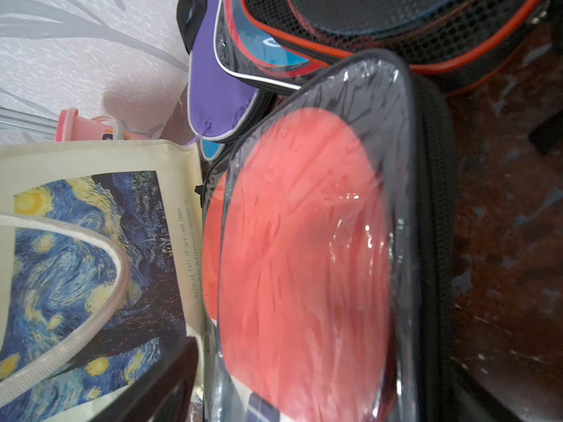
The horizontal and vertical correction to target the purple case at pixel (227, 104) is eight centimetres left and seven centimetres up.
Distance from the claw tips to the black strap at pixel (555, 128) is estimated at thirteen centimetres.
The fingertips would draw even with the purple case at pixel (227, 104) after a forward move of twenty centimetres.
